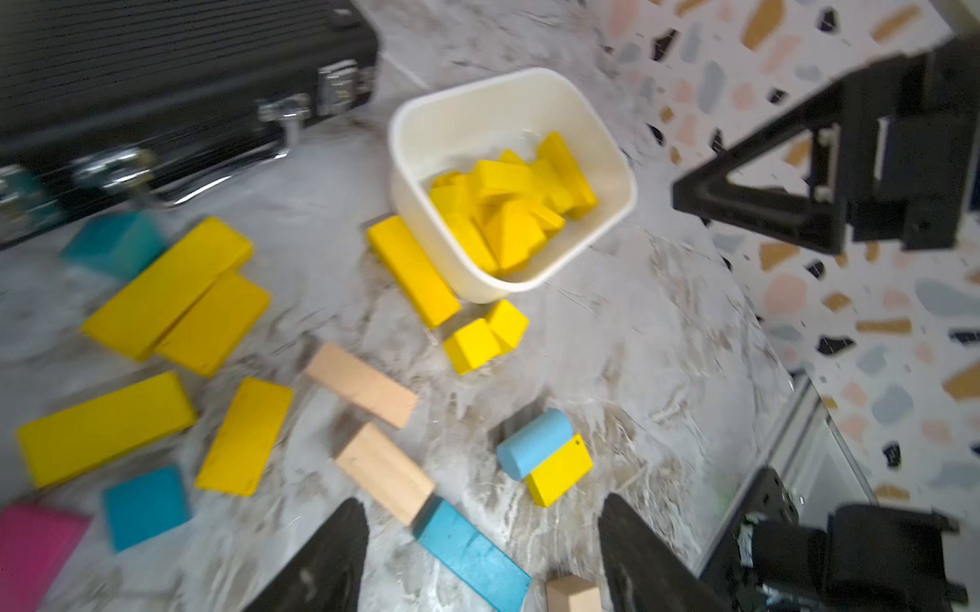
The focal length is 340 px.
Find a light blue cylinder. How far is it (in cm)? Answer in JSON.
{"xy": [546, 434], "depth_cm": 27.5}
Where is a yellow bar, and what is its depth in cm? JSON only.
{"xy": [117, 413], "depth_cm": 17.9}
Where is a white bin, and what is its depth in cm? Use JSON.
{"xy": [457, 126], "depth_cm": 32.1}
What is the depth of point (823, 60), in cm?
43.0
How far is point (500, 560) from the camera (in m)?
0.24
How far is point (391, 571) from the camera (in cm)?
22.5
